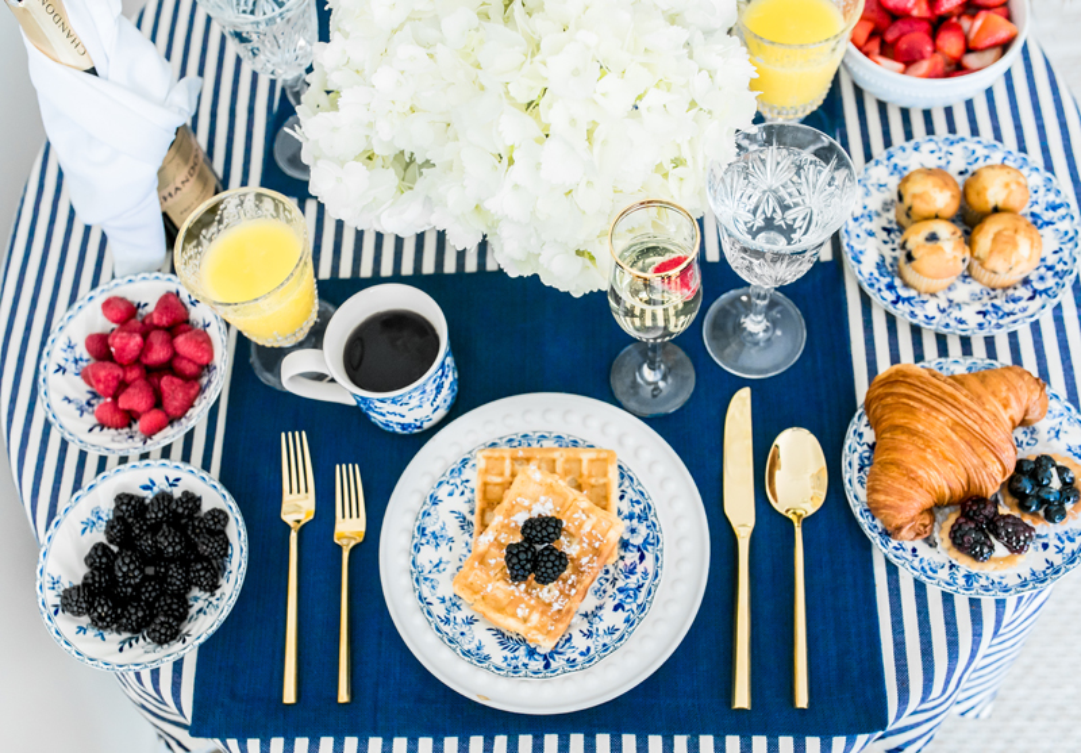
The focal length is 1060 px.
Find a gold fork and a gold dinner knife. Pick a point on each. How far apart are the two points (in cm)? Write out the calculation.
Gold fork: pixel (295, 518), depth ~ 80.7 cm
Gold dinner knife: pixel (742, 530), depth ~ 77.9 cm
Gap in the image plane ~ 33.6 cm
Depth gap = 80.7 - 77.9 = 2.8 cm
Distance = sqrt(gap in the image plane**2 + depth gap**2) = sqrt(33.6**2 + 2.8**2) = 33.7 cm
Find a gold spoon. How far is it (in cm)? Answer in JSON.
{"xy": [796, 504], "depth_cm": 78.3}
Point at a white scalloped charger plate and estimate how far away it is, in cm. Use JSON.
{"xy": [510, 659], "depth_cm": 74.4}
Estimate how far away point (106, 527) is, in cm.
78.5
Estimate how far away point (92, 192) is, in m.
0.813
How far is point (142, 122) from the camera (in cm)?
79.0
